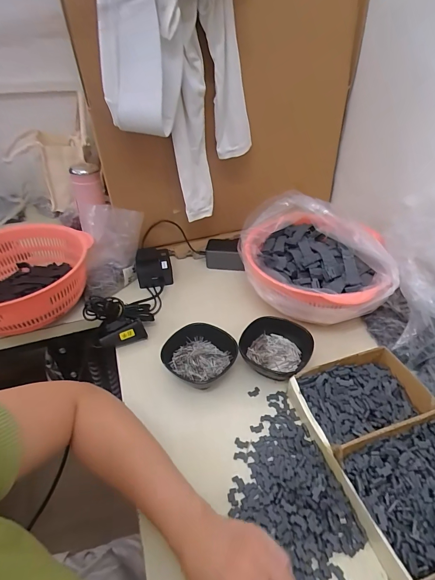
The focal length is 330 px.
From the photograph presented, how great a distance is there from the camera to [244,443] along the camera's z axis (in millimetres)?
440

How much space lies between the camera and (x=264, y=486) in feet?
1.30

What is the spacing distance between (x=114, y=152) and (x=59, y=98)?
16.76 inches

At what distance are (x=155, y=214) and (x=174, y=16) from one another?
338mm

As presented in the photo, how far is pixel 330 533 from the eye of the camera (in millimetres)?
354

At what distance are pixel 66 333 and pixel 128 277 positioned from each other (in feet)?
0.53

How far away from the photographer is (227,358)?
523mm

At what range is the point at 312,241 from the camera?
0.64m

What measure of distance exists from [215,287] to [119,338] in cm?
24.1

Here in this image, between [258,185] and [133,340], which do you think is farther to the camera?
[258,185]

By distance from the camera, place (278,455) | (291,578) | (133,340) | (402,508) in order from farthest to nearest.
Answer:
(133,340) > (278,455) > (402,508) > (291,578)

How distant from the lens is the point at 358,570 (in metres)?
0.34

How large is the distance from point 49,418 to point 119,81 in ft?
2.98

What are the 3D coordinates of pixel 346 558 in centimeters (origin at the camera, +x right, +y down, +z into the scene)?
(13.5, 28.0, 34.5)

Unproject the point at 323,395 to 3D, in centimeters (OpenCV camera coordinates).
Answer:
(15.0, 14.9, 46.7)

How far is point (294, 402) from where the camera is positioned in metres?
0.49

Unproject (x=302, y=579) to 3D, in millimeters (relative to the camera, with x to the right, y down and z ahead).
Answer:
(84, 289, 330)

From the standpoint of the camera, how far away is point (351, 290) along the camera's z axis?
516mm

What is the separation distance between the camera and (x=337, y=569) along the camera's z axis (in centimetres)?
33.8

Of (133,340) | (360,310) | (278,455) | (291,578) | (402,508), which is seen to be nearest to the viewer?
(291,578)

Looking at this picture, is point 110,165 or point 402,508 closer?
point 402,508

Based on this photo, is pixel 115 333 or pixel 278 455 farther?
pixel 115 333

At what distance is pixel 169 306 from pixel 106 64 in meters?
0.69
